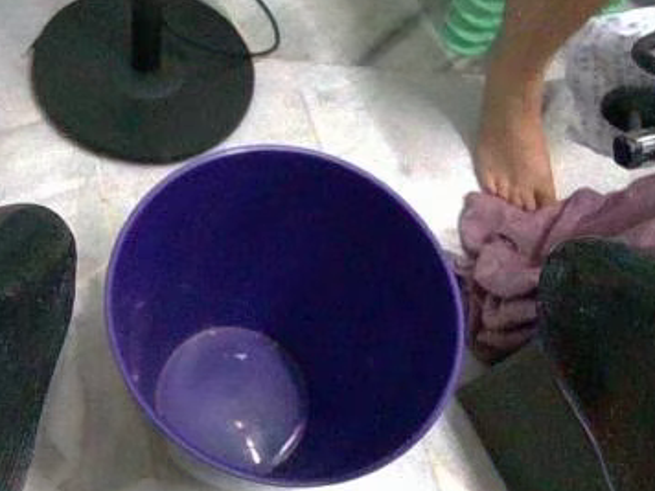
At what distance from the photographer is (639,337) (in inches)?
3.28

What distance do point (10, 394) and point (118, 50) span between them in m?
0.914

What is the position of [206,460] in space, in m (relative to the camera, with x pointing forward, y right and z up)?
(0.480, -0.078, -0.139)

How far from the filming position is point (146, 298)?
63.6 centimetres

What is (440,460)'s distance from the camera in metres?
0.828

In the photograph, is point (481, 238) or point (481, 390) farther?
point (481, 238)

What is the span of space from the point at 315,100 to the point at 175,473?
1.664 ft

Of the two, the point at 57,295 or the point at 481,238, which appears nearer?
the point at 57,295

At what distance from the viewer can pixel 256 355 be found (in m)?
0.806

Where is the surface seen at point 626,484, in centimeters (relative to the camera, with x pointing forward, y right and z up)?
(8.8, 3.3, -2.7)

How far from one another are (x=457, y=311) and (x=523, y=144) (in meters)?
0.454

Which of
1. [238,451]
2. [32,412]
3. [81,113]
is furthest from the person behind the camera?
[81,113]

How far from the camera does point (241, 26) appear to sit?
101.8 cm

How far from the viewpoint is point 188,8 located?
0.981m

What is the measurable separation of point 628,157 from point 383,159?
0.703 m

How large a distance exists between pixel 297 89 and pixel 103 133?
0.269 metres

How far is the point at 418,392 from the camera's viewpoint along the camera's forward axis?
1.933 ft

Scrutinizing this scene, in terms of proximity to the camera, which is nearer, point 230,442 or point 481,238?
point 230,442

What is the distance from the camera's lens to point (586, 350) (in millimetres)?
95

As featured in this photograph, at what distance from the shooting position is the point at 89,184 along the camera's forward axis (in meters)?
0.855

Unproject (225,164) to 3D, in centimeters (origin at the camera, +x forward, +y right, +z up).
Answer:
(58.3, -8.1, 6.4)

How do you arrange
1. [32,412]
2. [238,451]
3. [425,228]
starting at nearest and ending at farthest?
[32,412] < [425,228] < [238,451]

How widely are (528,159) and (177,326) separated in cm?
49.7
